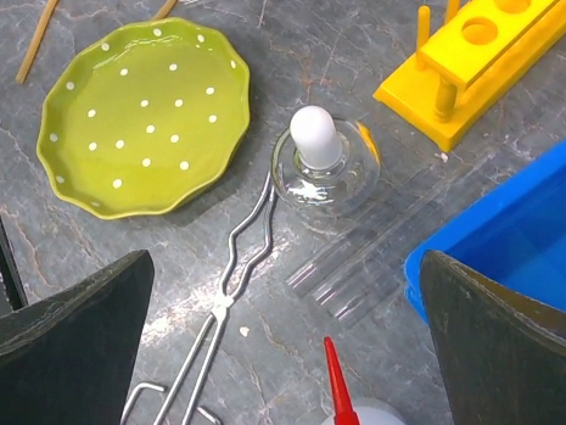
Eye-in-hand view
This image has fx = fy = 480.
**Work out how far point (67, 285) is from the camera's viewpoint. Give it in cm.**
The camera is 39.5cm from point (67, 285).

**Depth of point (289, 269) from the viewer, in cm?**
Its depth is about 36.5cm.

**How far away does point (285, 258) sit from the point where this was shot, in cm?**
Roughly 36.8cm.

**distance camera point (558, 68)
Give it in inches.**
I'd estimate 14.8in.

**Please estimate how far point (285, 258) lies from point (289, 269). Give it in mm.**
About 9mm apart.

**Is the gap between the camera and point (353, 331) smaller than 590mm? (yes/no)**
yes

